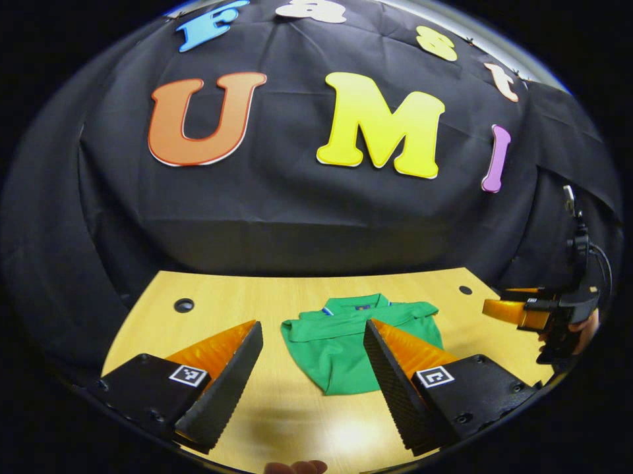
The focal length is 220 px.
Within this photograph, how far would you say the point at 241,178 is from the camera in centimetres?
46.2

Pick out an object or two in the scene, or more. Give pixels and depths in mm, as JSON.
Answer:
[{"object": "green polo shirt", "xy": [341, 342], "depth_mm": 380}, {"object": "wooden table", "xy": [226, 309], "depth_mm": 439}]

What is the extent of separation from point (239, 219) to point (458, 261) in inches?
30.16

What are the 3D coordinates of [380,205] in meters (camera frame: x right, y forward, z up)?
(0.164, 0.521, 0.094)

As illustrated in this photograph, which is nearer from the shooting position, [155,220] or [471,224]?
[155,220]

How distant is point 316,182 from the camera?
484 mm

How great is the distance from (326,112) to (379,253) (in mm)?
456

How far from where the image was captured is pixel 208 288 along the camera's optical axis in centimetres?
49.7

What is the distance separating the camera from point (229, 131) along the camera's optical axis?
0.42 meters

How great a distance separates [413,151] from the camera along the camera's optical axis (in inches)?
18.54

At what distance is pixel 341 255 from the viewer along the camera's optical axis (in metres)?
0.58

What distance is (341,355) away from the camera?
346 millimetres

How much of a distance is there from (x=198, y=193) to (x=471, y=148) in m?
0.78

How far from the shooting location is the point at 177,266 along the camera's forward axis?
0.53m

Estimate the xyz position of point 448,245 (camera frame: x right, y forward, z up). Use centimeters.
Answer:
(45.1, 61.9, -2.9)

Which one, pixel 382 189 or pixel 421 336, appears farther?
pixel 382 189

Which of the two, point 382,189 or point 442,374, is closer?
point 442,374

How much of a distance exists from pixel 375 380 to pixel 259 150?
23.29 inches
